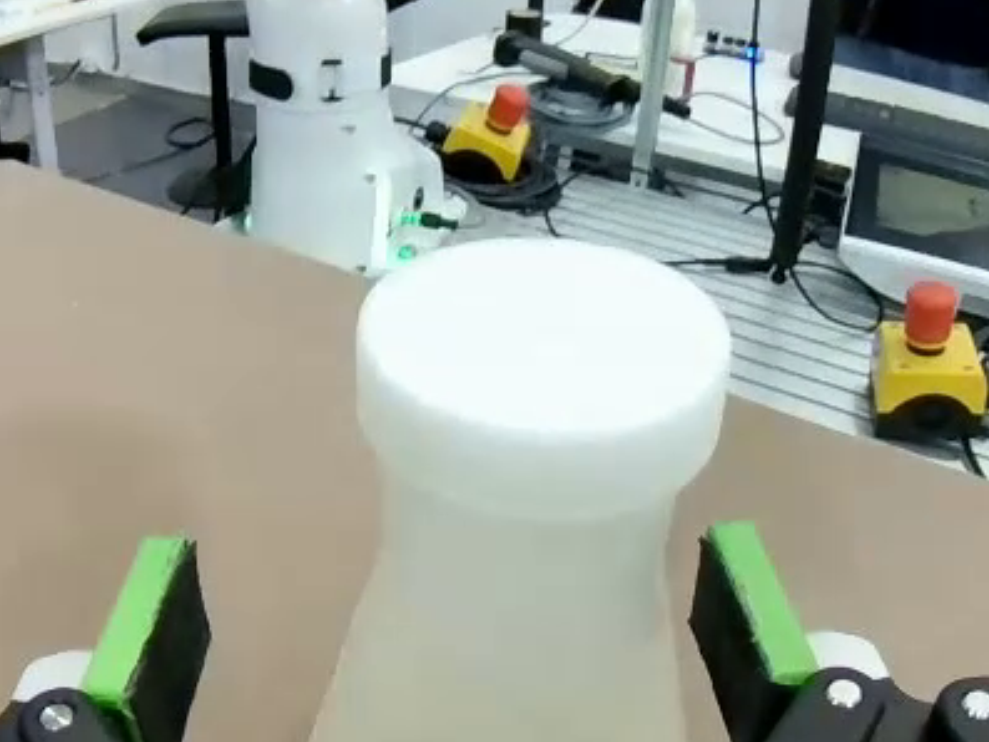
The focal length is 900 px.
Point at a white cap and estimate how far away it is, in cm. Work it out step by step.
Location: (541, 379)
Opposite edges: (359, 379), (726, 379)
Size in the image = 726 - 359 = 367 px
Real size ≈ 4.7 cm
Distance from the camera = focal length * real size / size in the image = 900 * 4.7 / 367 = 11.5 cm
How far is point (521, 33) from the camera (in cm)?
109.7
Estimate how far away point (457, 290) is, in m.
0.13
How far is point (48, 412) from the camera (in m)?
0.38
